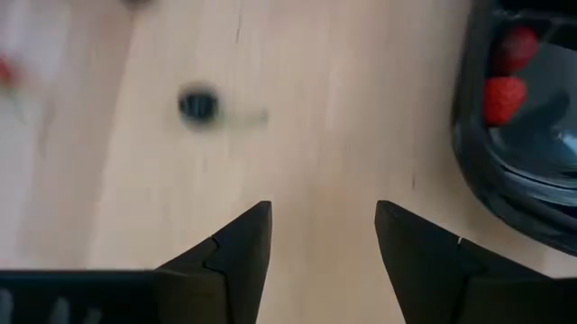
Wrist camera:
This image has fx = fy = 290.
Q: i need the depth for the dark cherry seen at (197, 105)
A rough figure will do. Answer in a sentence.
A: Seen from the camera, the dark cherry seen at (197, 105) lies at a depth of 17 cm.
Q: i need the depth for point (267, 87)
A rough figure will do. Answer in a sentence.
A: Seen from the camera, point (267, 87) lies at a depth of 19 cm.
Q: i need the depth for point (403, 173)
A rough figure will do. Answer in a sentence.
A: Seen from the camera, point (403, 173) lies at a depth of 18 cm.
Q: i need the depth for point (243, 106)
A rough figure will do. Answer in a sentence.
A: Seen from the camera, point (243, 106) lies at a depth of 19 cm.
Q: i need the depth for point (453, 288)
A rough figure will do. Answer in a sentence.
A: Seen from the camera, point (453, 288) lies at a depth of 6 cm.
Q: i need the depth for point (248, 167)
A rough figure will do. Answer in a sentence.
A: Seen from the camera, point (248, 167) lies at a depth of 19 cm.
